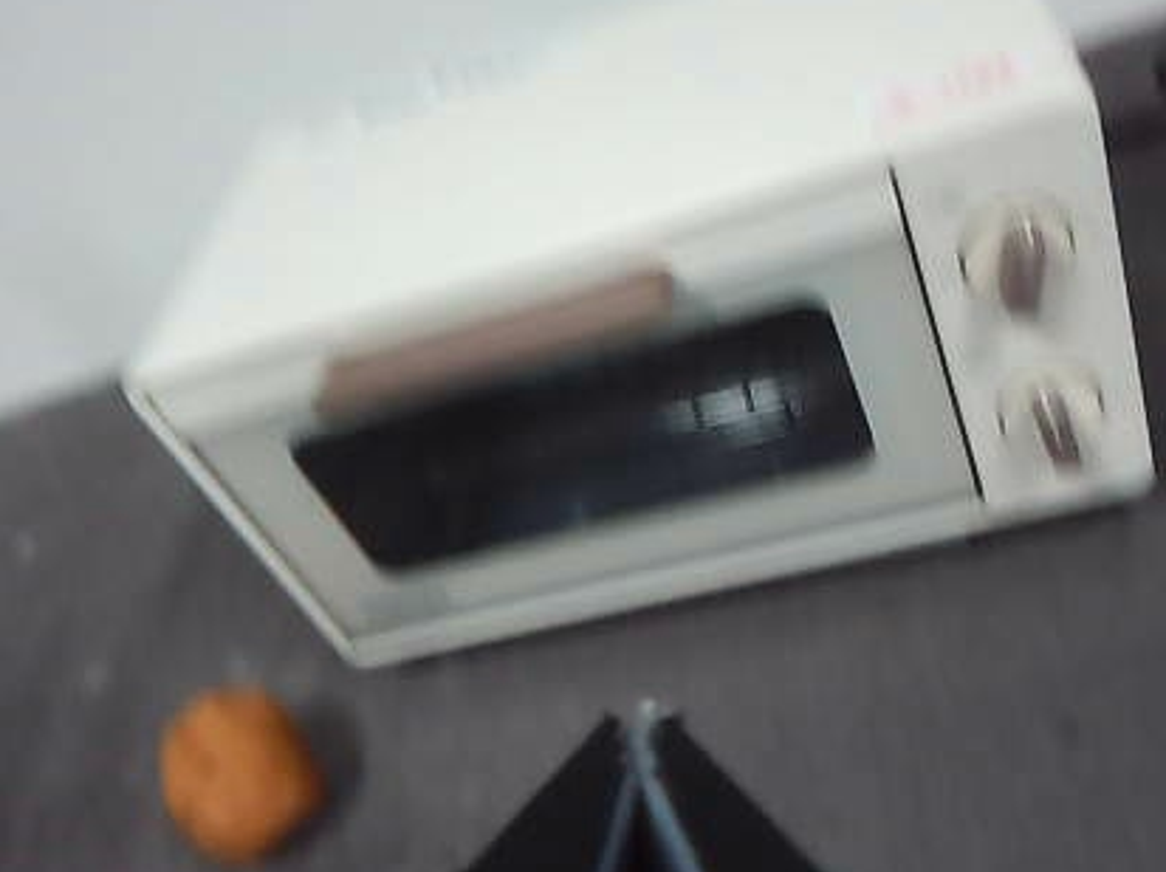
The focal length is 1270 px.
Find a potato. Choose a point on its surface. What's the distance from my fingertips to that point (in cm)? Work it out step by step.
Where the fingertips would meet: at (648, 743), depth: about 13.4 cm
Potato: at (241, 768), depth: about 52.7 cm
Forward = object depth - fingertip depth = 52.7 - 13.4 = 39.3 cm
Right of the fingertips: about -16.8 cm
Down from the fingertips: about 8.6 cm
Straight-line distance = sqrt(forward^2 + right^2 + down^2) = sqrt(39.3^2 + (-16.8)^2 + 8.6^2) = 43.6 cm
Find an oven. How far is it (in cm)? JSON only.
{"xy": [656, 292], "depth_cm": 42.3}
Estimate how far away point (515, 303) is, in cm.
44.1
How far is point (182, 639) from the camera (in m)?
0.691
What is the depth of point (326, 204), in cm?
53.3
